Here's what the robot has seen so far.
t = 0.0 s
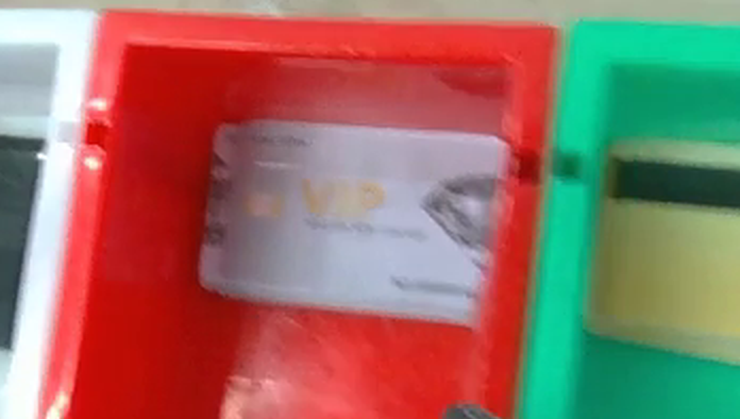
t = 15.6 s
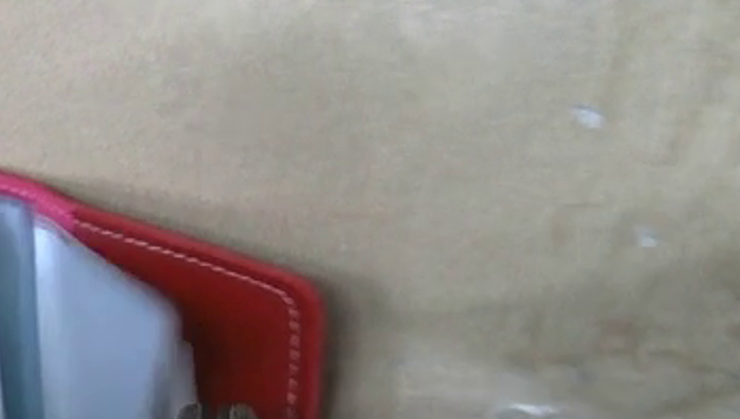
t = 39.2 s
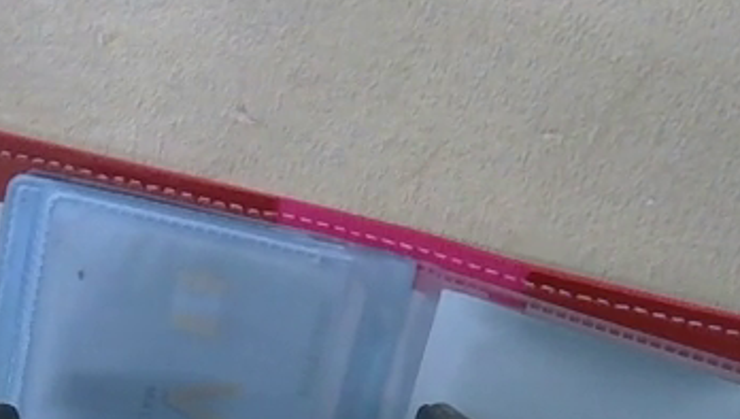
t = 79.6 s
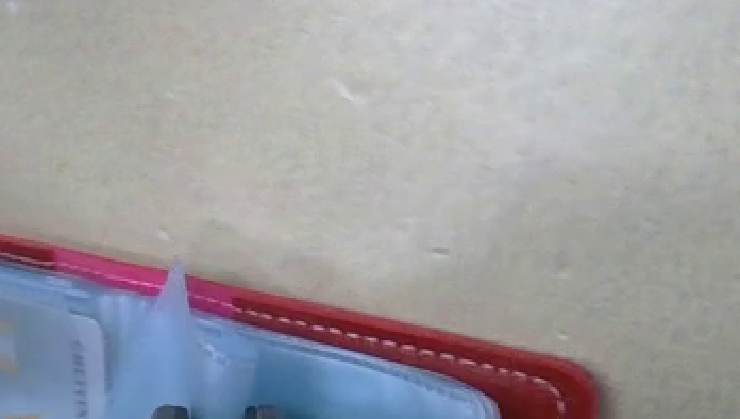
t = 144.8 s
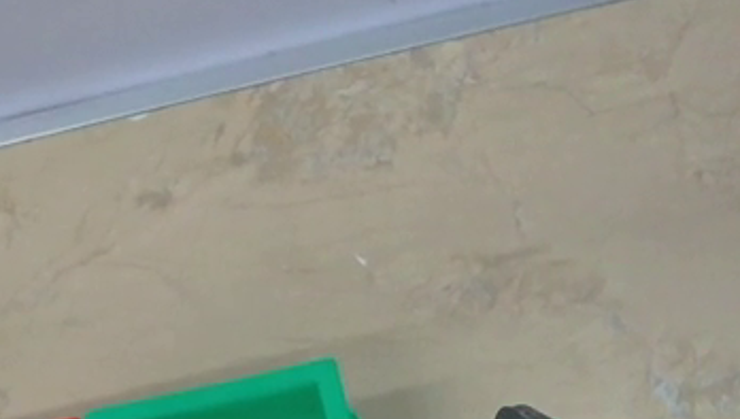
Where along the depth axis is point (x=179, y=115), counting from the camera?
approx. 59.9 centimetres
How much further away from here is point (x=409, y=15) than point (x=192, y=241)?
approx. 8.3 centimetres
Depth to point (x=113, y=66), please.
approx. 61.1 centimetres
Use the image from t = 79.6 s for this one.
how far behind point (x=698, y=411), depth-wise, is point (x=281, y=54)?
approx. 2.1 centimetres
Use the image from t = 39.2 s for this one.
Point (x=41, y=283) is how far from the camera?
approx. 15.7 centimetres
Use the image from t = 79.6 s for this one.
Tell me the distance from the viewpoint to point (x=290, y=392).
approx. 14.3 centimetres
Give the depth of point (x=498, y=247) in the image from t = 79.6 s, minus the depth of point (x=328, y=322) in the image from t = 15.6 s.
-3.9 centimetres
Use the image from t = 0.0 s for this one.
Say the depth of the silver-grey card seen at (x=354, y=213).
approx. 30.4 centimetres
